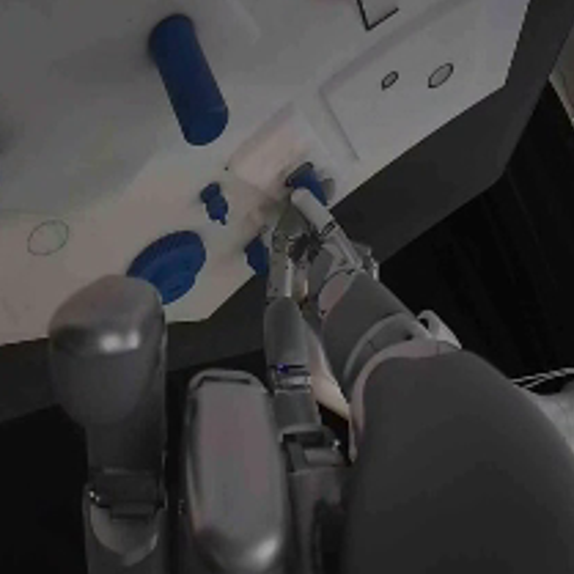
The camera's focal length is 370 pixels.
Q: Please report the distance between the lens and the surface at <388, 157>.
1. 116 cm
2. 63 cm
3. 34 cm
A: 3.
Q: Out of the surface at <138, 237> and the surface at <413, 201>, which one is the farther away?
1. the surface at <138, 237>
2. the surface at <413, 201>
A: 2.
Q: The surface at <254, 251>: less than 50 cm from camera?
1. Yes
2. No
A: 1.
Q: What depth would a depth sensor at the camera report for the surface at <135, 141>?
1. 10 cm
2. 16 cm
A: 2.
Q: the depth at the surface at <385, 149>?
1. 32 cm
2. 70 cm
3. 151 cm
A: 1.
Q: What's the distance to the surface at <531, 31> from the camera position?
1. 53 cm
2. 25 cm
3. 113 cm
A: 2.
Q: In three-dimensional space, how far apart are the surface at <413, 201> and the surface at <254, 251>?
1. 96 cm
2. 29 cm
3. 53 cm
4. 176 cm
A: 2.
